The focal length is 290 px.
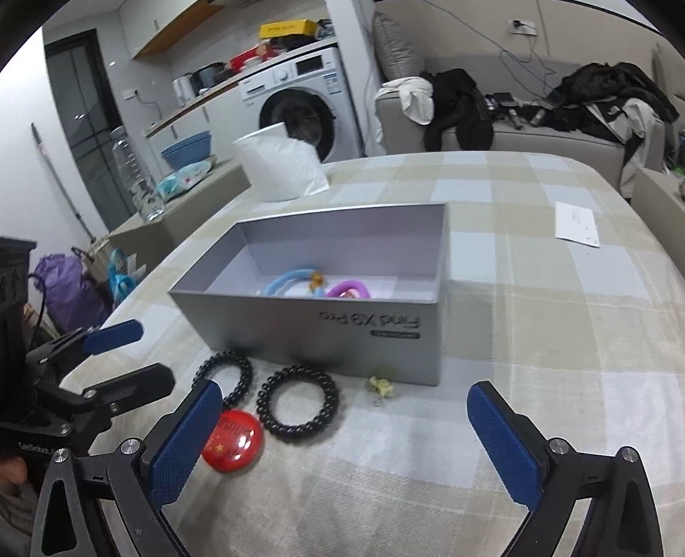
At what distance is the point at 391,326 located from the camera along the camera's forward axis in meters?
0.131

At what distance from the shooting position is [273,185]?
0.457 metres

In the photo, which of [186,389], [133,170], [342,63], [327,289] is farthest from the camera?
[342,63]

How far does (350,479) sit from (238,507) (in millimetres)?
65

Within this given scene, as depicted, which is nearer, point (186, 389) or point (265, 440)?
point (265, 440)

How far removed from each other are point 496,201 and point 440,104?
1030 millimetres

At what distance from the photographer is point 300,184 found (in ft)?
1.479

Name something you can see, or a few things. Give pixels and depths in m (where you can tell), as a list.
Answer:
- open silver box (338,333): 0.146 m
- pink ring (347,287)
- white paper slip (576,223): 0.232 m
- blue bracelet (286,280)
- red round badge (233,442): 0.141 m
- white folded napkin stand (286,167): 0.446 m

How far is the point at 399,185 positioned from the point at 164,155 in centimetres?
69.1

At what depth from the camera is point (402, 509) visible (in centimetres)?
10.2

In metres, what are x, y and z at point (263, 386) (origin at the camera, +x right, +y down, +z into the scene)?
(-0.050, 0.067, 0.171)

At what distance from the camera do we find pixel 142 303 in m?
0.325

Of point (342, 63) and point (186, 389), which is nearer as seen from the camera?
point (186, 389)

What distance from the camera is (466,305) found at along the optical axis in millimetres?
193

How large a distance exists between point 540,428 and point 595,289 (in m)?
0.130

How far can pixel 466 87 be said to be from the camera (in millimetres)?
1065

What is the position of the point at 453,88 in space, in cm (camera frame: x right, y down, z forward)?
(49.9, -87.6, 107.0)

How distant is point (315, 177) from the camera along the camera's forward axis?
0.459 metres
